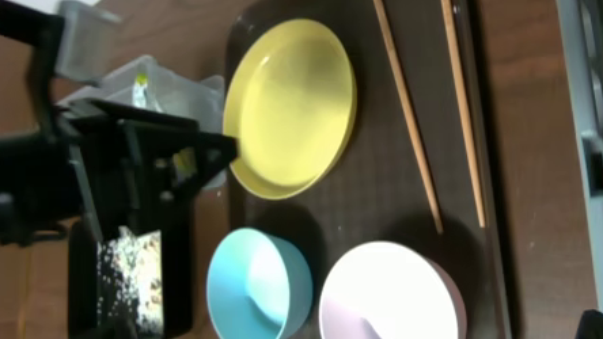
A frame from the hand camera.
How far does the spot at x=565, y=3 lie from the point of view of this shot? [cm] 20.9 cm
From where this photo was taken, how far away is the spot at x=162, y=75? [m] 0.498 m
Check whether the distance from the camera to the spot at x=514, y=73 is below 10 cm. no
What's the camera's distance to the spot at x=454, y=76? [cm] 34.8 cm
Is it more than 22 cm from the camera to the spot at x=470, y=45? yes
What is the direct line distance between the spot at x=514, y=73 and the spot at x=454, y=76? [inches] 1.8 in
